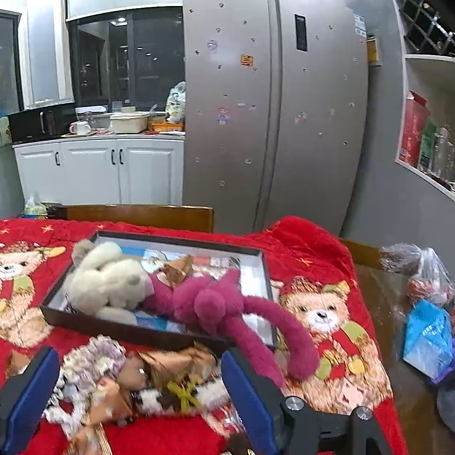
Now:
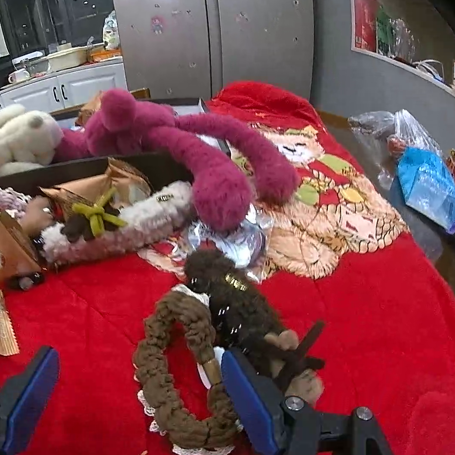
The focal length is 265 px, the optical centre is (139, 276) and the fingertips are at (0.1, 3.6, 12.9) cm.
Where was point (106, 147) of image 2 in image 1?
[190, 318]
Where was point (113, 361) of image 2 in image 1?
out of view
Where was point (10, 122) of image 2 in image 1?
[110, 268]
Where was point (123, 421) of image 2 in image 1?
out of view
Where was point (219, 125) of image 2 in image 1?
[275, 317]
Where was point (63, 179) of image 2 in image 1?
[154, 345]
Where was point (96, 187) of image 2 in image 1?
[182, 365]
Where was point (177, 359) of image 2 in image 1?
out of view
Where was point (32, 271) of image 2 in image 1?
[127, 416]
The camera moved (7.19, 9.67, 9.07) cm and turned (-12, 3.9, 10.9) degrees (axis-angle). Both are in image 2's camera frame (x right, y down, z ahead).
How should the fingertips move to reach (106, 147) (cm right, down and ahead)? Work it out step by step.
Same point in image 1: (190, 318)
Lens distortion: too large to triangulate
Depth by eye ≈ 22.0 cm
Right of the camera ≈ -2.9 cm
Down from the camera ≈ -11.8 cm
From the fingertips = (right, down, depth) − fingertips = (-2.9, -11.8, 22.0) − (0.1, 3.6, 12.9) = (-3.0, -15.4, 9.1) cm
Between the fingers? no
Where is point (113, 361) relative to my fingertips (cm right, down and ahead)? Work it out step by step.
Same point in image 1: out of view, so can't triangulate
Depth by eye ≈ 14.0 cm
Right of the camera = (x − centre x) × depth ÷ focal length = (113 − 139) × 14.0 ÷ 265 = -1.4 cm
Down from the camera = (y − centre y) × depth ÷ focal length = (361 − 276) × 14.0 ÷ 265 = 4.5 cm
From the fingertips = (right, down, depth) − fingertips = (-1.4, 4.5, 14.0) − (0.1, 3.6, 12.9) = (-1.5, 0.9, 1.1) cm
Between the fingers? maybe
